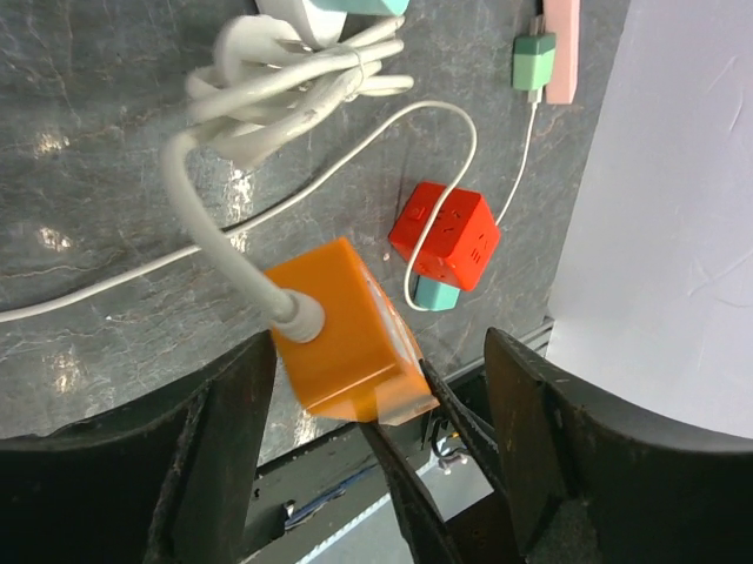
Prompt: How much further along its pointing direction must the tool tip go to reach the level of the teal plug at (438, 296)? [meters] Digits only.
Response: 0.172

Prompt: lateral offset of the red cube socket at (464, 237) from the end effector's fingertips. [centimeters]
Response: right by 6.2

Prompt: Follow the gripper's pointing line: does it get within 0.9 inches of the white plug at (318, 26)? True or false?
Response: False

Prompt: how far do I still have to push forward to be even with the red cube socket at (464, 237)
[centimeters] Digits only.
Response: 16.3

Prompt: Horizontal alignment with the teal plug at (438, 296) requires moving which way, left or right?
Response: right

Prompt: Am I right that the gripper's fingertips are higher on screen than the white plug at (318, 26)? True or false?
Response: False

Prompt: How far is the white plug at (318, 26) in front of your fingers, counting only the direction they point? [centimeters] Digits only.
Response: 13.6

